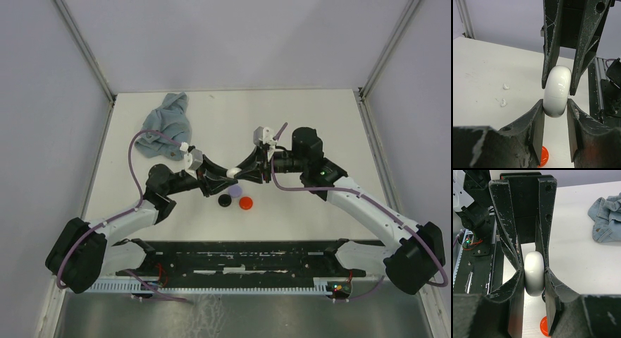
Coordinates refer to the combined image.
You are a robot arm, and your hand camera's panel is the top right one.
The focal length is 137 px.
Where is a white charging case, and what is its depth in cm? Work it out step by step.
Location: (557, 83)
Opposite edges: (551, 117), (562, 65)
Size in the image = √((562 − 551)² + (117 − 65)²) = 53 px
True size ≈ 4.5 cm
Depth = focal length × true size ÷ size in the image = 137 × 4.5 ÷ 53 = 11.6 cm
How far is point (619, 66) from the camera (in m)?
0.432
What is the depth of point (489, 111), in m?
0.402
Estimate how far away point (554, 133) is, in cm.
38.0
